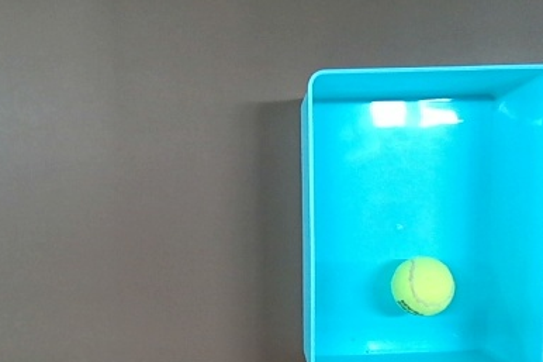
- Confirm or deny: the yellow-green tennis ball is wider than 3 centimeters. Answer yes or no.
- Yes.
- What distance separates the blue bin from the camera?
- 63.4 centimeters.
